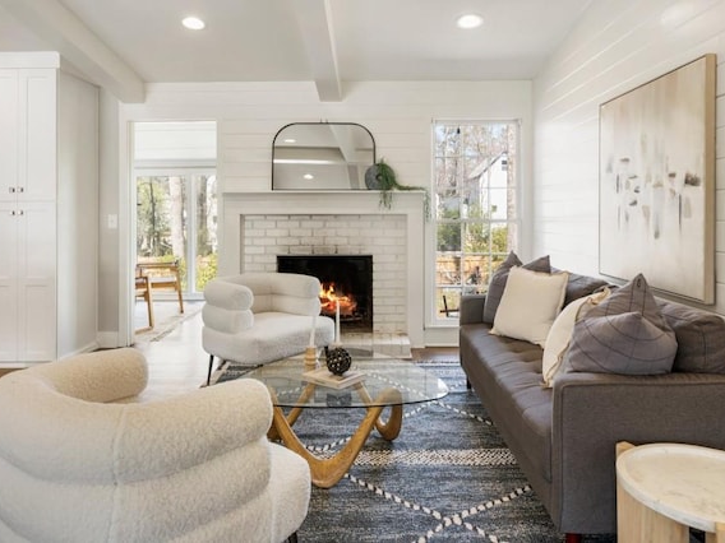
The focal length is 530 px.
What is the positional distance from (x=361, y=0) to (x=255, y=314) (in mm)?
2358

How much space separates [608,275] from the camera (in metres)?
3.25

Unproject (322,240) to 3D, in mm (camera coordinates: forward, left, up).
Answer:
(4974, 378, 294)

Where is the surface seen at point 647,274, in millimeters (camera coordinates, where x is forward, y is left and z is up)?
(2767, -1505, -17)

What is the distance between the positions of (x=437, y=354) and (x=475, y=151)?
1971mm

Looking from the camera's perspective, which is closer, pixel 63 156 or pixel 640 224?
pixel 640 224

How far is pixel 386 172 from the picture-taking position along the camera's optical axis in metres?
4.80

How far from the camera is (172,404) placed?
3.70ft

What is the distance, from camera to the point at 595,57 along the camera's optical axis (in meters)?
3.49

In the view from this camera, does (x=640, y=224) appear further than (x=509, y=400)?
Yes

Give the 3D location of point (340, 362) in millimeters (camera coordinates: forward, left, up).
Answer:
(2519, 106, -435)

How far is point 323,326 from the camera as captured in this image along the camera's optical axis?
12.7ft

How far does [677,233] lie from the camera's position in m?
2.48

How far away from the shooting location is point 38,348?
4278 millimetres

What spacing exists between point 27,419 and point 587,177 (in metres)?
3.52

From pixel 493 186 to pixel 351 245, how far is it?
147cm

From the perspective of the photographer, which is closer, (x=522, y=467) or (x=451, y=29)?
(x=522, y=467)

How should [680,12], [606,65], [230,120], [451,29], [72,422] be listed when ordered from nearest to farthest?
[72,422]
[680,12]
[606,65]
[451,29]
[230,120]

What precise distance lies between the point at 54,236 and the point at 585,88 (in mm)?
4183

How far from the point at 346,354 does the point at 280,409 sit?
408mm

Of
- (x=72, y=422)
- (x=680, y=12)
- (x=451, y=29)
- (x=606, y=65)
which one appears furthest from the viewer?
(x=451, y=29)

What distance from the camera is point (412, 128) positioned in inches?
193

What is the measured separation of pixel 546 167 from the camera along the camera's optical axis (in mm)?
4520
